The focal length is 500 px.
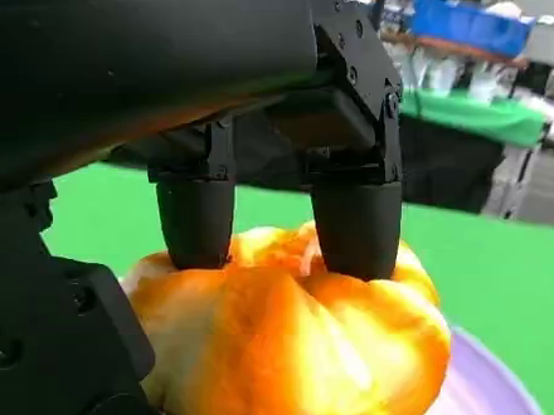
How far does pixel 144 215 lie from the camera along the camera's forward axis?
37.0 centimetres

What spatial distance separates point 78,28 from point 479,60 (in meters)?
1.025

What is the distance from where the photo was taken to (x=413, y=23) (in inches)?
39.53

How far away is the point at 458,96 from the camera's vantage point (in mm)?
936

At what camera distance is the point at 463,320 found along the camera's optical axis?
11.46 inches

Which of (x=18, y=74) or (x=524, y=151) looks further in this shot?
(x=524, y=151)

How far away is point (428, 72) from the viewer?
926 millimetres

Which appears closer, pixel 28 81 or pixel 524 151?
pixel 28 81

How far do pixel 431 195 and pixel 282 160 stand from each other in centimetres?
30.3

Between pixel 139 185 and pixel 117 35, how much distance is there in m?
0.379

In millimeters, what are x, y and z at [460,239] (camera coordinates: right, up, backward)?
(164, -29, -431)

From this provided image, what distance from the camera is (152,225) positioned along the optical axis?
1.172 ft

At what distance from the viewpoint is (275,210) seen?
426mm

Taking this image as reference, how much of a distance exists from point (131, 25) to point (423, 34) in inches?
40.02

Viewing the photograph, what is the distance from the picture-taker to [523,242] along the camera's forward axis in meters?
0.453

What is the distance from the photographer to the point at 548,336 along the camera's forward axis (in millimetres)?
288

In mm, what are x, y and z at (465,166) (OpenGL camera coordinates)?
(367, 80, -939)

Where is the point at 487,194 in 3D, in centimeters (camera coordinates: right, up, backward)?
(42.5, 2.7, -96.5)

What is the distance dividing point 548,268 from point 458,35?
2.270ft

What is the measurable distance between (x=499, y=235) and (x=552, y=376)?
0.233 meters

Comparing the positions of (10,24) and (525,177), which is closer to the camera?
(10,24)
